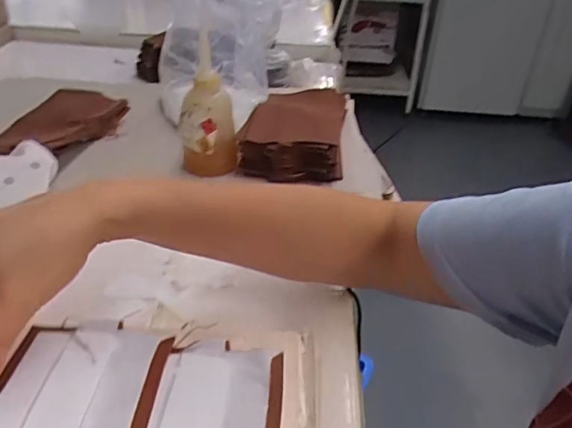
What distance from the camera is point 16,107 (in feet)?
2.631

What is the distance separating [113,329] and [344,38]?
6.971 feet

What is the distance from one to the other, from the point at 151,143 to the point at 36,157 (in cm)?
17.0

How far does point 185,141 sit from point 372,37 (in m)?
2.159

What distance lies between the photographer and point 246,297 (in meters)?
0.451

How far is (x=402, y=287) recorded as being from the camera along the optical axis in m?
0.399

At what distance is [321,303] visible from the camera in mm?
442

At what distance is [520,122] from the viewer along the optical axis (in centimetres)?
238.6

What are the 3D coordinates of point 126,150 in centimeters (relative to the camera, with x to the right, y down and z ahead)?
(-20.3, -8.1, 65.0)

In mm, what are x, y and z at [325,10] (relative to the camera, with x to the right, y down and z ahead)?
(96, -501, 1249)

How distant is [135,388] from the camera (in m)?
0.330

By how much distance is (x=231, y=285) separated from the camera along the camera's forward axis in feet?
1.499

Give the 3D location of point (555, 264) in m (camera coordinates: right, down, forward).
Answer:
(0.154, 0.029, 0.290)

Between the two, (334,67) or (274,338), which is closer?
(274,338)

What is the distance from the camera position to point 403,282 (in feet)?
1.302

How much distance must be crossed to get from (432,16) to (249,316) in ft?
6.423

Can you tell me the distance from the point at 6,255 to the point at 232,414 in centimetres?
16.5

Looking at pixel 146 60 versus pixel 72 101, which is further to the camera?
pixel 146 60

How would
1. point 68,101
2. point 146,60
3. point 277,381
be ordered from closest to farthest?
point 277,381 → point 68,101 → point 146,60

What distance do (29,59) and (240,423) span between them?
96.4 centimetres

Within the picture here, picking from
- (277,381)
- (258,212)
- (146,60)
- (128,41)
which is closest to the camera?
(277,381)

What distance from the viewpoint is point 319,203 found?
1.244ft

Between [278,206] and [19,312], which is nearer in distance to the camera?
[19,312]
